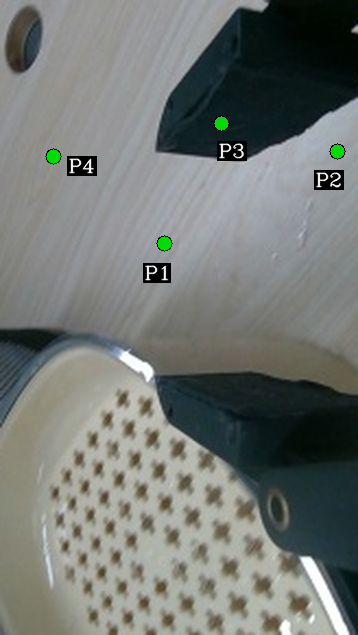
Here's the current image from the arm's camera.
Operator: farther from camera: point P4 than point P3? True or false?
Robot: True.
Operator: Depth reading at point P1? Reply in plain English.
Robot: The camera is 28.9 centimeters from point P1.
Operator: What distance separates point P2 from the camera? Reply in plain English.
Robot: Roughly 22.5 centimeters from the viewpoint.
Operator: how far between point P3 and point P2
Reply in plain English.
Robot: It comes to 15.9 centimeters.
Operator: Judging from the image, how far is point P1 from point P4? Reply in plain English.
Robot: 12.7 centimeters or so.
